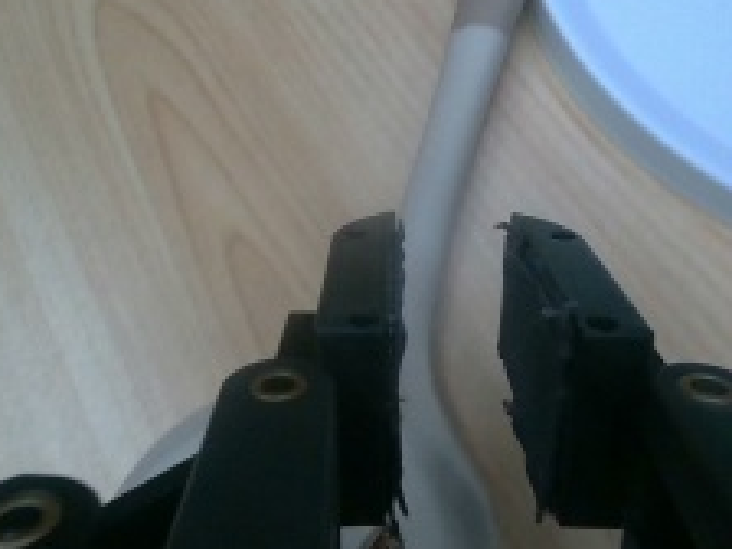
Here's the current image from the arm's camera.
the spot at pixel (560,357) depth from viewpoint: 0.076m
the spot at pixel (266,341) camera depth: 0.165m
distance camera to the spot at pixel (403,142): 0.186m
